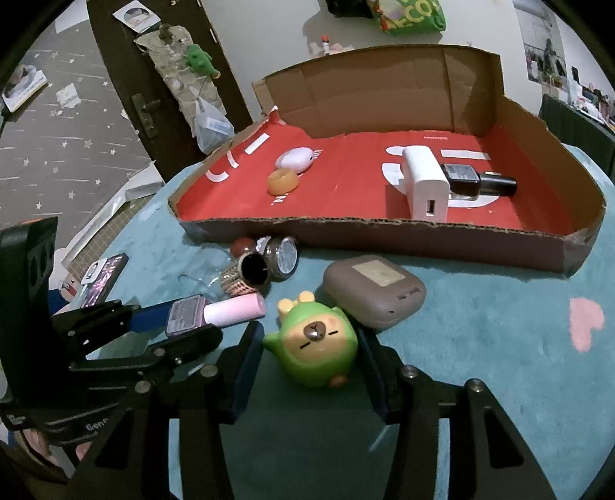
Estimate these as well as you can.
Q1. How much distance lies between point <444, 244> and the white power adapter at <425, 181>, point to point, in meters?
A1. It's about 0.041 m.

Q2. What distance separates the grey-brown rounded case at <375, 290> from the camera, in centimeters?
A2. 10.2 cm from the camera.

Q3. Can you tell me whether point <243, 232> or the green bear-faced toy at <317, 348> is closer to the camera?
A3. The green bear-faced toy at <317, 348>.

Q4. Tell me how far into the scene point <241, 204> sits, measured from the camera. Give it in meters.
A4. Roughly 0.254 m.

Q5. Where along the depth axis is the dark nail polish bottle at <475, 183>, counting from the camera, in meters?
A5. The camera is 0.152 m from the dark nail polish bottle at <475, 183>.

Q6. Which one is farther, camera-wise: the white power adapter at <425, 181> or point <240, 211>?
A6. Probably point <240, 211>.

